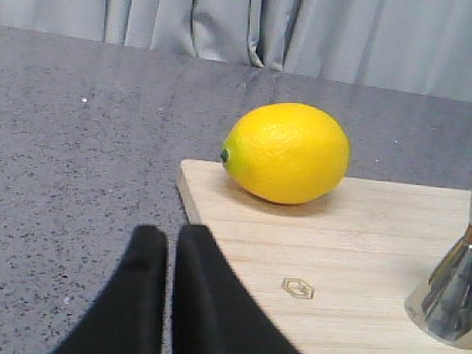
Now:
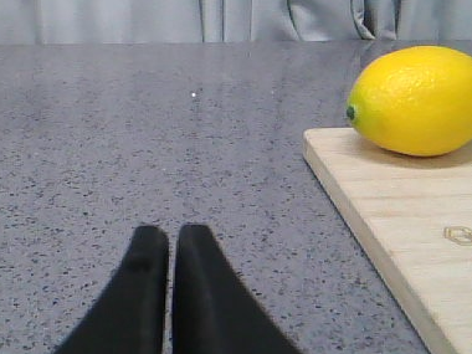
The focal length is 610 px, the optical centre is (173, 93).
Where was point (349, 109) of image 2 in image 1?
[224, 152]
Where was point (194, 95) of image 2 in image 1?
[85, 100]
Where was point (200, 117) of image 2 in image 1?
[87, 126]
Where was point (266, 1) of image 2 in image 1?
[170, 14]
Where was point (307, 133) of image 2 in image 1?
[183, 163]
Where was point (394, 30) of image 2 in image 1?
[281, 62]
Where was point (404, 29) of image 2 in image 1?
[290, 63]
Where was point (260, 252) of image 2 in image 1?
hidden
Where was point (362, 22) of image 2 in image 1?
[254, 51]
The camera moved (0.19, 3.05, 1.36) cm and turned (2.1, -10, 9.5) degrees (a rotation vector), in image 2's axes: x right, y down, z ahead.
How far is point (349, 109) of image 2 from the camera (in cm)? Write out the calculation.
In image 1: (224, 152)
Lens distortion: small
Corrected for the turn = (224, 152) rotated by (-2.1, 10, -9.5) degrees = (345, 158)
Disparity in y = 158 - 109 = 49 px
Pixels from centre = 158 - 93 = 65 px
Depth = (focal length * move down - pixels from centre * move ahead) / disparity = (610 * 3.05 - 65 * 1.36) / 49 = (1860.5 - 88.4) / 49 = 1772.1 / 49 = 36.2 cm
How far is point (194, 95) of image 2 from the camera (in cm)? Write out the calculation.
In image 1: (85, 100)
Lens distortion: small
Corrected for the turn = (85, 100) rotated by (-2.1, 10, -9.5) degrees = (196, 128)
Disparity in y = 128 - 95 = 33 px
Pixels from centre = 128 - 93 = 35 px
Depth = (focal length * move down - pixels from centre * move ahead) / disparity = (610 * 3.05 - 35 * 1.36) / 33 = (1860.5 - 47.6) / 33 = 1812.9 / 33 = 54.9 cm
